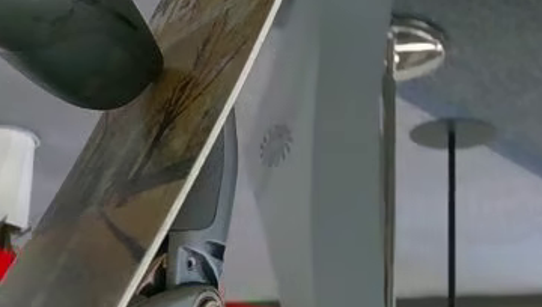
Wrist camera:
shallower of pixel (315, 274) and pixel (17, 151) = Pixel (315, 274)
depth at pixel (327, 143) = 1.31 m
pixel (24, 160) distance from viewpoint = 2.67 m
